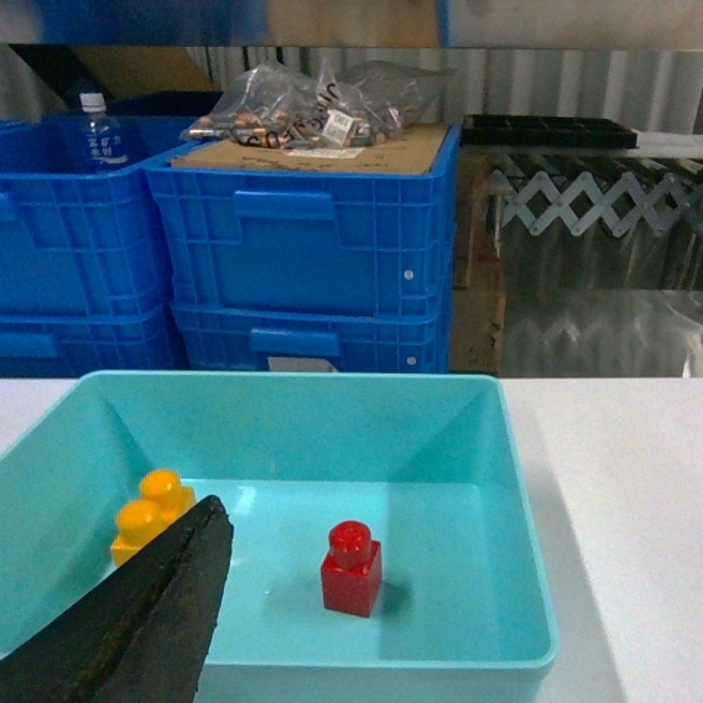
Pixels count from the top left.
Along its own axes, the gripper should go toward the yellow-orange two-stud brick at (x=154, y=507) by 17.7 centimeters to the left and 19.6 centimeters down.
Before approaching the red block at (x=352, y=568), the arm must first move 4.9 centimeters to the left and 21.4 centimeters down.
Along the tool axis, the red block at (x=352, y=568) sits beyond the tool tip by 16.8 centimeters.
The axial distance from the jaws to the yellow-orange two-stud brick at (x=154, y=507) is 20.0 centimeters.
